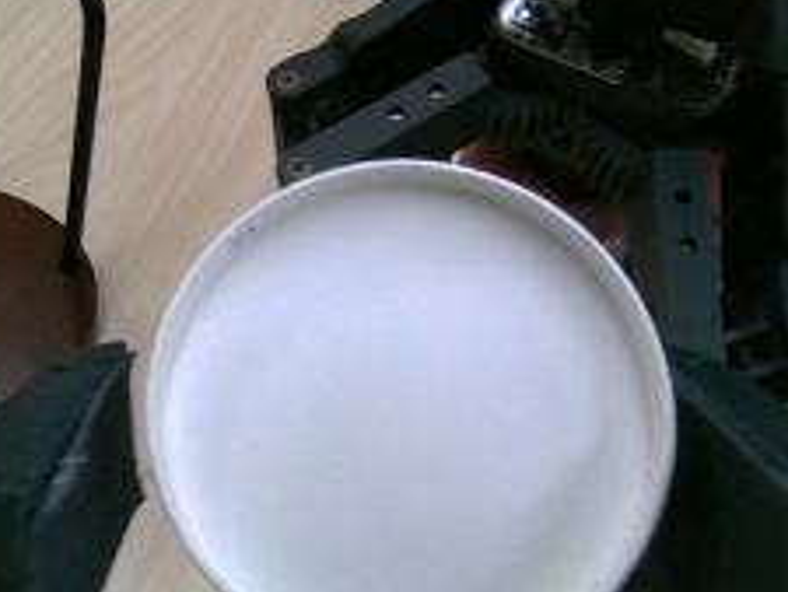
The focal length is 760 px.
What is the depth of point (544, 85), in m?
0.160
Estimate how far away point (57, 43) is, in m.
0.390
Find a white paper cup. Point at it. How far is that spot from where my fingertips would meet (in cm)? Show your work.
Where the fingertips would meet: pixel (366, 394), depth ≈ 11.4 cm
White paper cup: pixel (411, 387), depth ≈ 8.0 cm
Forward = object depth - fingertip depth = 8.0 - 11.4 = -3.4 cm
Right of the fingertips ≈ 0.2 cm
Down from the fingertips ≈ -0.3 cm
Total distance = √(forward² + right² + down²) = √((-3.4)² + 0.2² + (-0.3)²) = 3.4 cm
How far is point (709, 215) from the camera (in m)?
0.143
